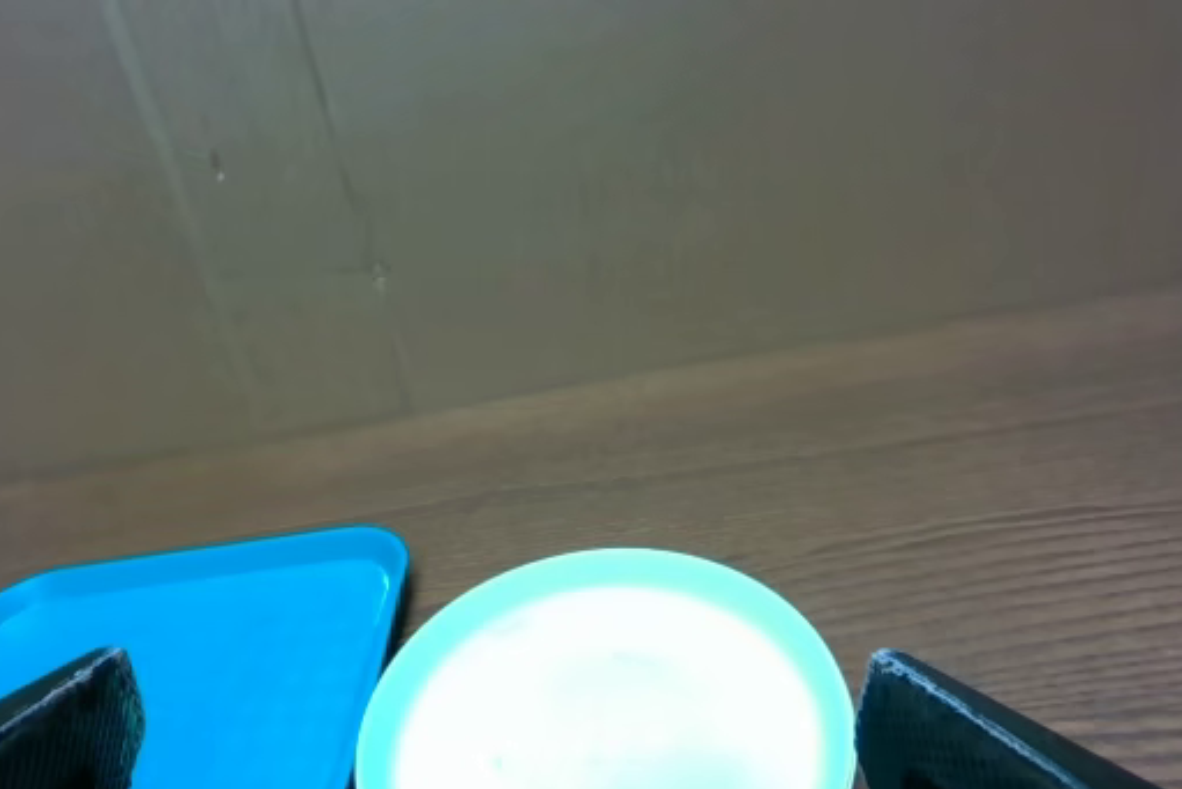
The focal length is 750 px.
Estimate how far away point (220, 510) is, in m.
0.575
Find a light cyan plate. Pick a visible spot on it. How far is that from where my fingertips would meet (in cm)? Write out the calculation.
Where the fingertips would meet: pixel (493, 689), depth ≈ 9.5 cm
Light cyan plate: pixel (669, 727), depth ≈ 29.8 cm
Ahead = object depth - fingertip depth = 29.8 - 9.5 = 20.3 cm
Right of the fingertips ≈ 7.0 cm
Down from the fingertips ≈ 9.0 cm
Total distance = √(ahead² + right² + down²) = √(20.3² + 7.0² + 9.0²) = 23.3 cm
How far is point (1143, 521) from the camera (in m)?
0.347
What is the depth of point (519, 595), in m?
0.372
